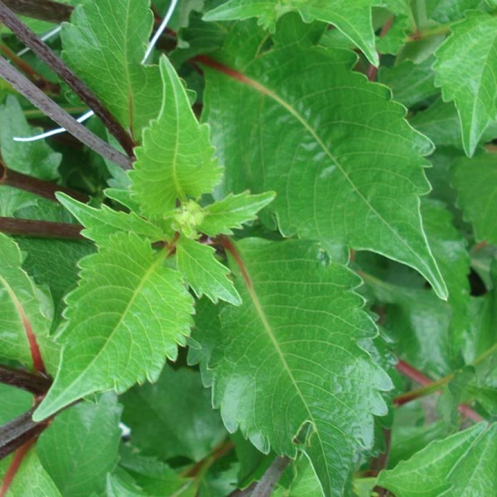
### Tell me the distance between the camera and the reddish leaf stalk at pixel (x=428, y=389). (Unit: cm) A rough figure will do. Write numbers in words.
Forty-four centimetres

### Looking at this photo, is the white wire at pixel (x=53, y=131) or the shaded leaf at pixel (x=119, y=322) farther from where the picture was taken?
The white wire

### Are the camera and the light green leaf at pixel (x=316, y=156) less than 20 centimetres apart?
No

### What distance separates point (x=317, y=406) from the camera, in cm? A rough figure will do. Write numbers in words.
Thirty-six centimetres

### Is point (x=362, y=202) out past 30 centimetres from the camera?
Yes

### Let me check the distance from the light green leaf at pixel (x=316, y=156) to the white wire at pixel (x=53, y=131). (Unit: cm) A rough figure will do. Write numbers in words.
Ten centimetres

